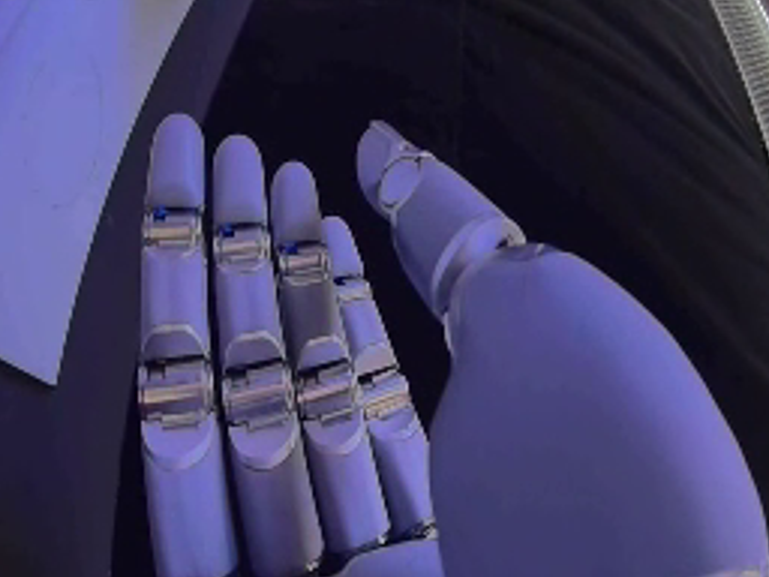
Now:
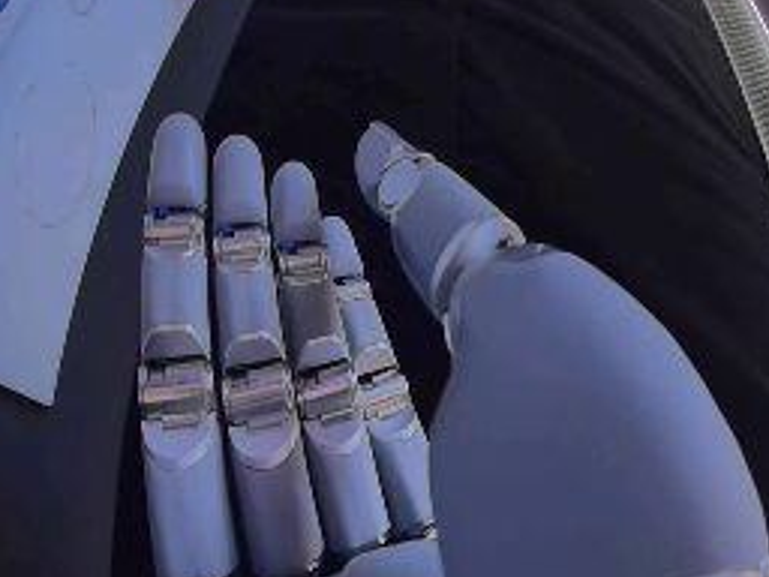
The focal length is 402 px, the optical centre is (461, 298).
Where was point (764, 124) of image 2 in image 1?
[767, 121]
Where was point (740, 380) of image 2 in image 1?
[741, 375]
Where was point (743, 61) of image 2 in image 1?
[747, 57]
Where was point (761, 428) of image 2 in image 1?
[762, 424]
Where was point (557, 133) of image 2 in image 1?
[560, 126]
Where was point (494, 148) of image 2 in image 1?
[497, 140]
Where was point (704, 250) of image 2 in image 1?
[706, 246]
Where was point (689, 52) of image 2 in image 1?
[693, 47]
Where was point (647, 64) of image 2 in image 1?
[651, 59]
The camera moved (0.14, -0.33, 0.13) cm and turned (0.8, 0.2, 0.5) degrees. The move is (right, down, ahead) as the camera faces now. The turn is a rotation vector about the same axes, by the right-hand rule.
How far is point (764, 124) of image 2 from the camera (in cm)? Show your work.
In image 1: (767, 121)
Lens distortion: too large to triangulate
Depth ≈ 157.7 cm
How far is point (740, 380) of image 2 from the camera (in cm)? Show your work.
In image 1: (741, 375)
Lens distortion: too large to triangulate
Depth ≈ 100.9 cm
